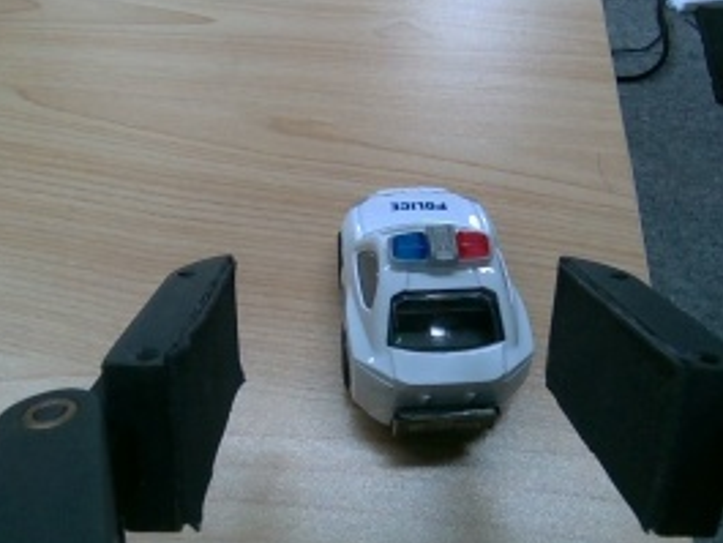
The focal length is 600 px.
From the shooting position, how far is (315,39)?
22.3cm

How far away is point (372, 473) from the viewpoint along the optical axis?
13.6 cm

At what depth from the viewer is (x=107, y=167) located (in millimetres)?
185

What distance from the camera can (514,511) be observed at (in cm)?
13.2

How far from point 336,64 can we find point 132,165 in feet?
0.269

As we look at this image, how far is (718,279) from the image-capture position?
3.142ft

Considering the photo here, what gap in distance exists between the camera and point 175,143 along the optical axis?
19.2 cm

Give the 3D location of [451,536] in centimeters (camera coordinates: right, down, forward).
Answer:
(1.9, 5.7, 12.9)

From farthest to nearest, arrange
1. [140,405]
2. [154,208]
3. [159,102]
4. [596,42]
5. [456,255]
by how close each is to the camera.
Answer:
[596,42], [159,102], [154,208], [456,255], [140,405]

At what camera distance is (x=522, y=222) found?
17.8cm

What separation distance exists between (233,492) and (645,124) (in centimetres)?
121.2

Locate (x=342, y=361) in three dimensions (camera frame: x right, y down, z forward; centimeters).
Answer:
(-0.5, 2.3, 15.1)

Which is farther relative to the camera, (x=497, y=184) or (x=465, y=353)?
(x=497, y=184)

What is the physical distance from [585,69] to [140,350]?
20.1 cm

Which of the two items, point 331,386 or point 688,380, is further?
point 331,386

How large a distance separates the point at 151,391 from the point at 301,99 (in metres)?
0.155

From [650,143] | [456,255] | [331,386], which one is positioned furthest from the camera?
[650,143]

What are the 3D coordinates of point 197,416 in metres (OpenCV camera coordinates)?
(-0.022, 0.019, 0.078)

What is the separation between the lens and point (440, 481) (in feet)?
0.444

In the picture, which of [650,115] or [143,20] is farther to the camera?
[650,115]

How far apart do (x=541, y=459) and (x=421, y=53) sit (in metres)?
0.150

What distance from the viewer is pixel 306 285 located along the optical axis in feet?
0.535

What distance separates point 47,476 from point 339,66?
0.186 m
